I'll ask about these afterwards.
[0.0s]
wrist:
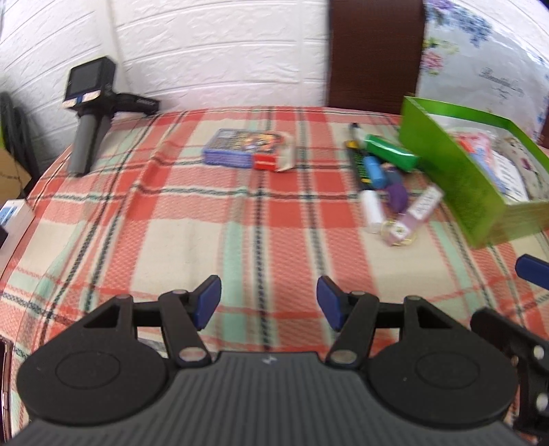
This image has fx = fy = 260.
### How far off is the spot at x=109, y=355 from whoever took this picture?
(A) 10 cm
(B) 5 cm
(B)

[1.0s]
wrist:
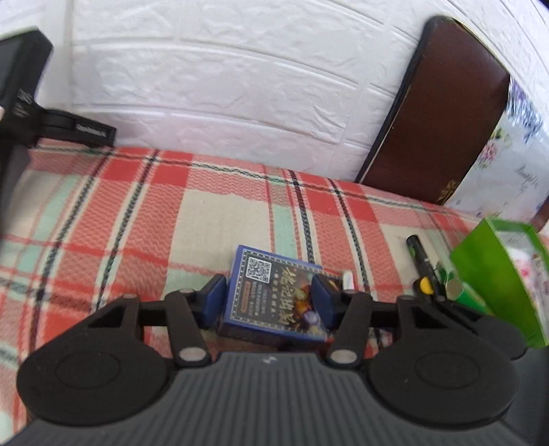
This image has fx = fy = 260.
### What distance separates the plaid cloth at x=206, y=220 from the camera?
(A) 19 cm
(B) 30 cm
(A)

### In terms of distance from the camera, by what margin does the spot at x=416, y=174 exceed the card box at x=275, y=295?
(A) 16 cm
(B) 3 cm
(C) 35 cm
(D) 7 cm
(A)

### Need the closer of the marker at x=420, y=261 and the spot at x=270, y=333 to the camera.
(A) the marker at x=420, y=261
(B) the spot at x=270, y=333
(B)

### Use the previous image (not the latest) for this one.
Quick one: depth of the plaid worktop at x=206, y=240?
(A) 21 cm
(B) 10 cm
(A)

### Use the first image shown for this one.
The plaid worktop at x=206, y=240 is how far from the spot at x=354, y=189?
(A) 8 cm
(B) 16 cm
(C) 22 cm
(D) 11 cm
(B)

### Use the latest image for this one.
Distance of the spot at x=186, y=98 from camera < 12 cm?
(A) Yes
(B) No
(B)

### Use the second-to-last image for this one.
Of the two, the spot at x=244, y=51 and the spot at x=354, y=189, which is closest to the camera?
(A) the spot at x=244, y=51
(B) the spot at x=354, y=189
(B)

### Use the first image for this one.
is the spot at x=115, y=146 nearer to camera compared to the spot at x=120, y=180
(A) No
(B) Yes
(A)

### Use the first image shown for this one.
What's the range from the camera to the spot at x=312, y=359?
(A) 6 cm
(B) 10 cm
(A)

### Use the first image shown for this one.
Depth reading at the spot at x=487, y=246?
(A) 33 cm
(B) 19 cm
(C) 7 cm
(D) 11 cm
(B)

